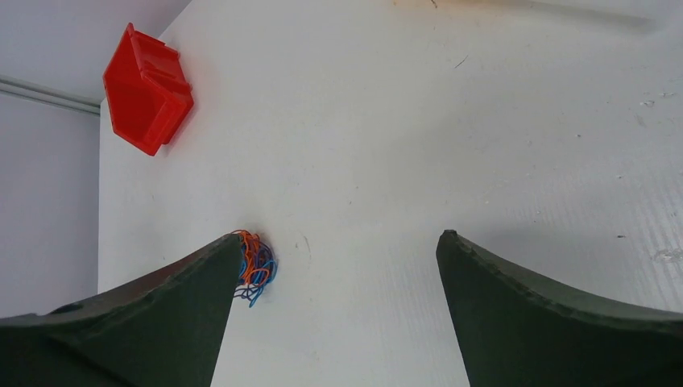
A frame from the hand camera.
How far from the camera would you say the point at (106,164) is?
0.765 m.
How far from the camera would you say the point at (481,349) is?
0.103 m.
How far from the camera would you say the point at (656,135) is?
0.213 m.
